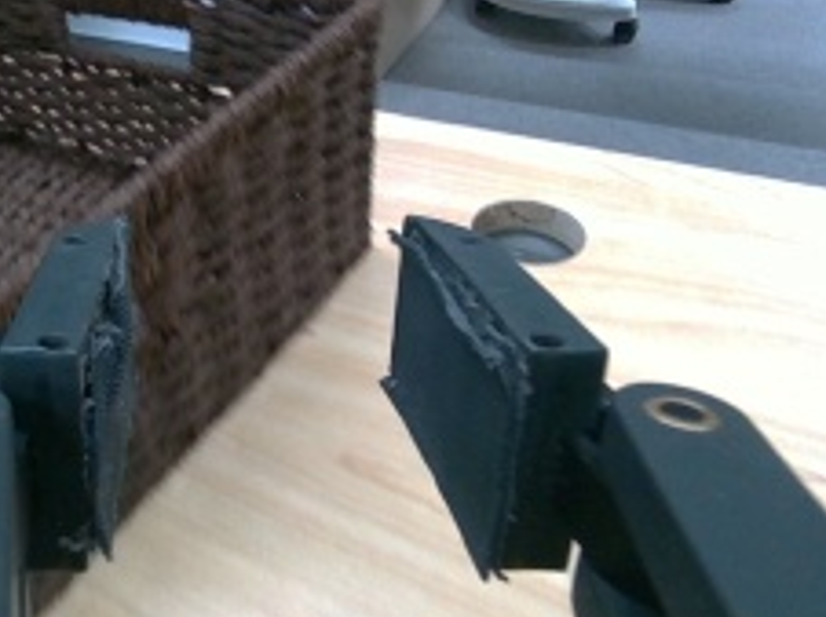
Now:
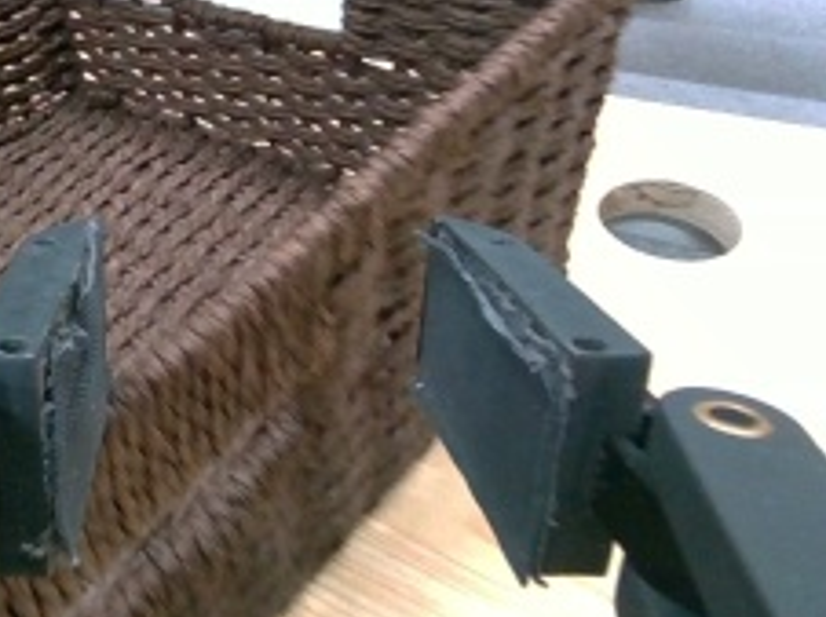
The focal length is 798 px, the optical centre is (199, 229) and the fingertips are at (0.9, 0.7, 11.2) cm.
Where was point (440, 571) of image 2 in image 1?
[322, 496]
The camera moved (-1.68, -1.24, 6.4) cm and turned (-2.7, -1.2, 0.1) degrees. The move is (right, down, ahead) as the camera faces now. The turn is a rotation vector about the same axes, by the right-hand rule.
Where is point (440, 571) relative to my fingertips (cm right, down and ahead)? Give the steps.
Same point in image 1: (322, 496)
Lens distortion: small
Without the rotation = (322, 496) rotated by (2.7, 1.2, -0.1) degrees = (338, 455)
Disparity in y = 455 - 571 = -116 px
Pixels from centre = 455 - 229 = 226 px
Depth = (focal length · move down - pixels from centre · move ahead) / disparity = (798 · (-1.24) - 226 · 6.4) / (-116) = (-989.52 - 1446.4) / (-116) = -2435.92 / (-116) = 21.0 cm
Right of the camera = (x - centre x) · depth / focal length = (440 - 199) · 21.0 / 798 = 6.3 cm
Down from the camera = (y - centre y) · depth / focal length = (571 - 229) · 21.0 / 798 = 9.0 cm
From the fingertips = (right, down, depth) - fingertips = (6.3, 9.0, 21.0) - (0.9, 0.7, 11.2) = (5.4, 8.3, 9.8) cm
Between the fingers? no
